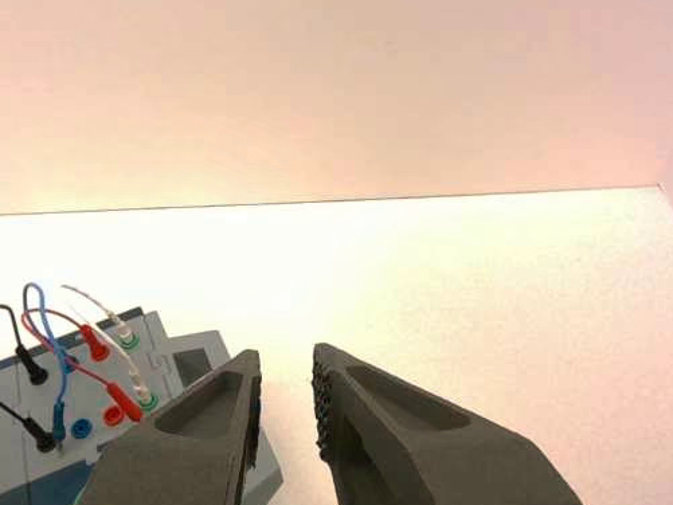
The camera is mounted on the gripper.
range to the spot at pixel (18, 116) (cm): 55
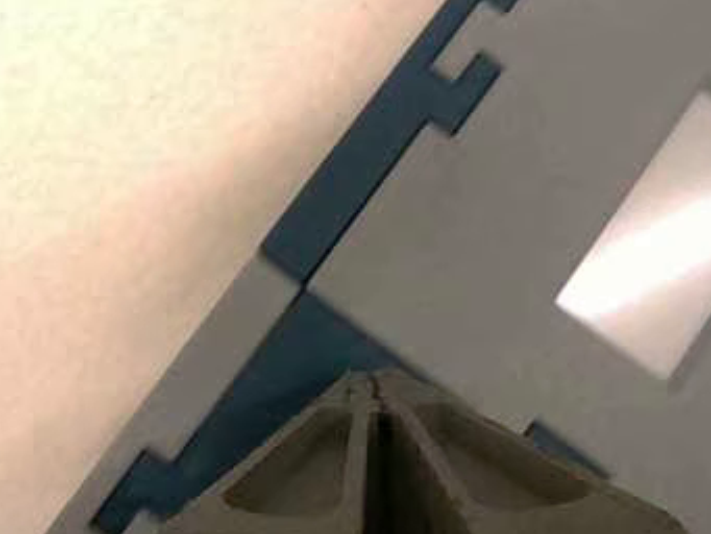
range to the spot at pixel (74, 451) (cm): 23
